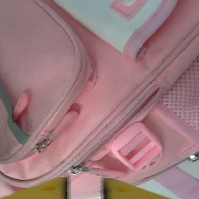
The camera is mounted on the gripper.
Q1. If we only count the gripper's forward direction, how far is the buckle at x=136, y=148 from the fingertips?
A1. 6.6 cm forward.

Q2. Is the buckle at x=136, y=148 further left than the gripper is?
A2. No.

